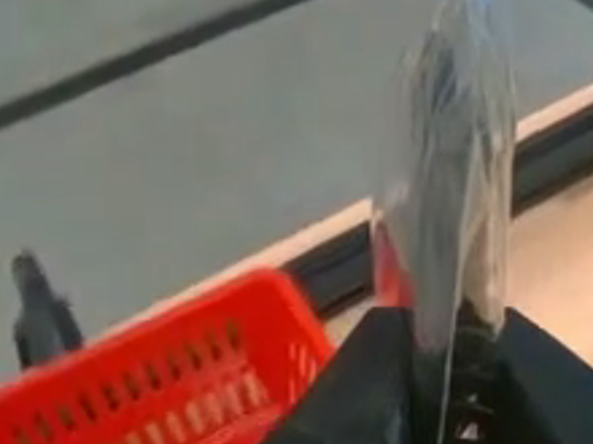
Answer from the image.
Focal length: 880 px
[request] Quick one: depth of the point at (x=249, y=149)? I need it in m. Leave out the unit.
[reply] 1.71
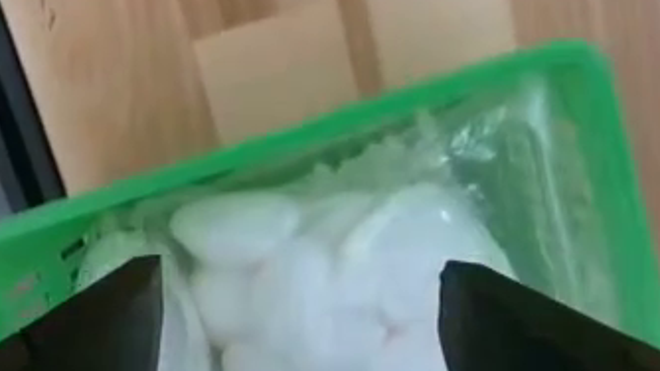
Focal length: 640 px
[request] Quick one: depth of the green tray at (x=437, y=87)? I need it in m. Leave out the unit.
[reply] 0.13
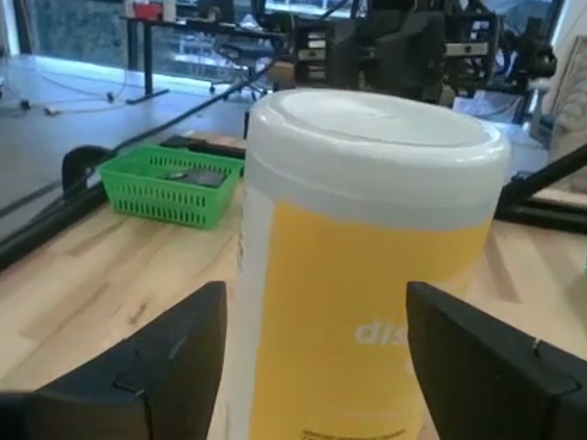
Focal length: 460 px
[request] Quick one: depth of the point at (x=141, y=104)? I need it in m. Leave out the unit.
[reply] 4.45
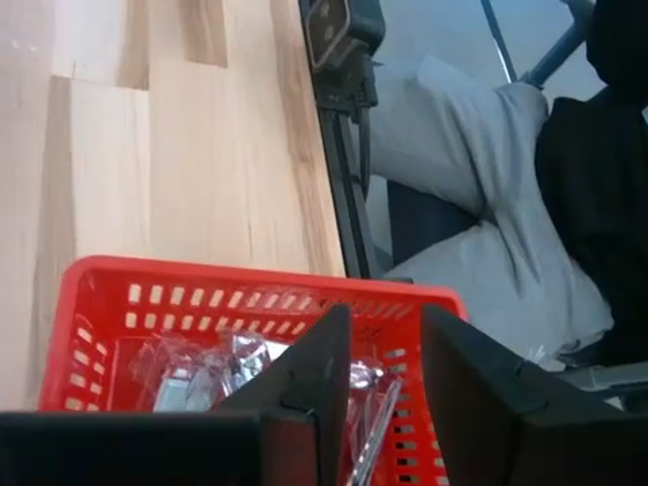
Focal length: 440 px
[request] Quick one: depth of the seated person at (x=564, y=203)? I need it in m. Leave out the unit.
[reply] 0.60
